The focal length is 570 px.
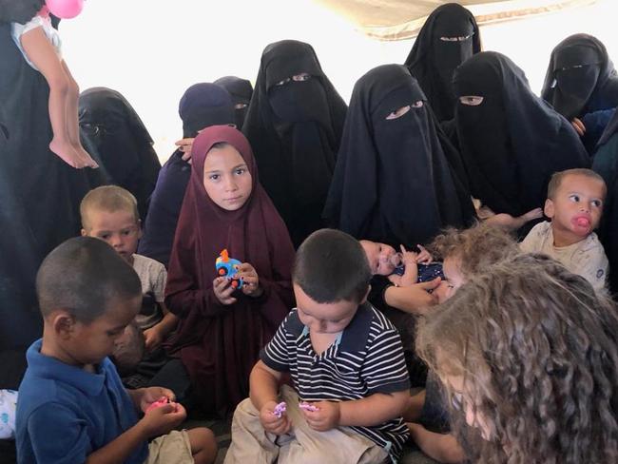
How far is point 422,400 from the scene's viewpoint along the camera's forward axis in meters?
2.36

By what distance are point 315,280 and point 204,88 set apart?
1.82 m

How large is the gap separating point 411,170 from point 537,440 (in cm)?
179

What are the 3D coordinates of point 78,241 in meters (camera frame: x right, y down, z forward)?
(-0.66, 0.03, 1.64)

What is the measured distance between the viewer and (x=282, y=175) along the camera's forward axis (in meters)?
3.25

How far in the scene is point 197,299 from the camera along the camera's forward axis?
2.37 m

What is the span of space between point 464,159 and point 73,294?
88.8 inches

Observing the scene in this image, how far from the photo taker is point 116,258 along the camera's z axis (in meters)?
1.67

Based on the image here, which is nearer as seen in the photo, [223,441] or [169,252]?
[223,441]

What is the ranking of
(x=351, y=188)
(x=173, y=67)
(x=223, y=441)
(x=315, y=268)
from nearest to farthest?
1. (x=315, y=268)
2. (x=223, y=441)
3. (x=351, y=188)
4. (x=173, y=67)

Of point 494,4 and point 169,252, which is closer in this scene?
point 169,252

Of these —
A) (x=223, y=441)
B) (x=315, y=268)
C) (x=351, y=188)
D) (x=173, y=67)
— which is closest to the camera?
(x=315, y=268)

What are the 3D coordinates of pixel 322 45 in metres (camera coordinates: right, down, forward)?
(0.12, -1.63, 5.00)

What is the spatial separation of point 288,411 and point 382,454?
1.14 ft

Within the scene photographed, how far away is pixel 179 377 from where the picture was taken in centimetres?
243

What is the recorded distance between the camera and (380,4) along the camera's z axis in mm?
4688

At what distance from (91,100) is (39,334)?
4.89 feet

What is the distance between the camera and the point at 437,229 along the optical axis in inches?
107

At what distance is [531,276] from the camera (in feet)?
3.53

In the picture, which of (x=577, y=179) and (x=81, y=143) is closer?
(x=577, y=179)

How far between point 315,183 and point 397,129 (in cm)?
67

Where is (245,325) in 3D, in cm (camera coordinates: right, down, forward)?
(-27, 41, 248)

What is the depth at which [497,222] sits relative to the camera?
9.57ft
